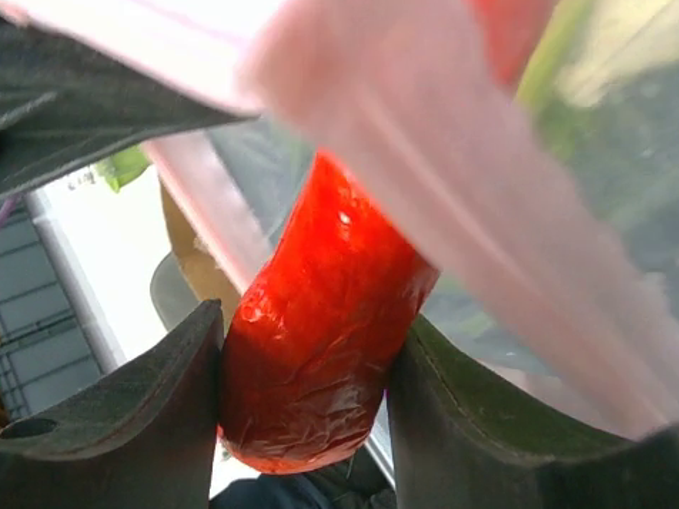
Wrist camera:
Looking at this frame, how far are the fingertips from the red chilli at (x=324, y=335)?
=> 5 cm
